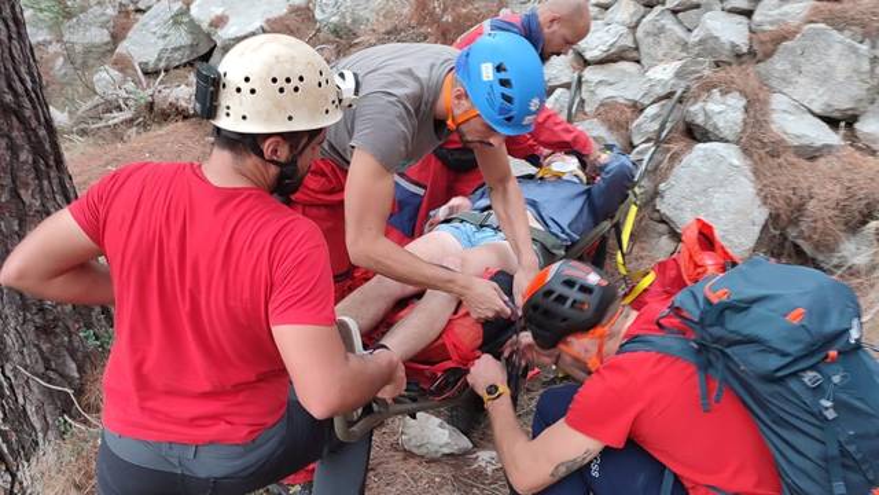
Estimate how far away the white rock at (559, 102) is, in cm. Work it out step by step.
Endpoints: (564, 88), (558, 113)
Physical size ≈ 22.5 cm
Size in the image = sqrt((564 - 558)^2 + (113 - 88)^2) = 26 px
Focal length ≈ 760 px
Depth = focal length * physical size / size in the image = 760 * 22.5 / 26 = 657.7 cm
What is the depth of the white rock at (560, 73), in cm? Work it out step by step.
Endpoints: (560, 55), (560, 86)
Physical size ≈ 27.8 cm
Size in the image = 86 - 55 = 31 px
Depth = focal length * physical size / size in the image = 760 * 27.8 / 31 = 681.5 cm
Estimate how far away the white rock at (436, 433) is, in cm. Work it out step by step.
Endpoints: (399, 426), (472, 448)
Physical size ≈ 39.3 cm
Size in the image = sqrt((472 - 399)^2 + (448 - 426)^2) = 76 px
Depth = focal length * physical size / size in the image = 760 * 39.3 / 76 = 393.0 cm
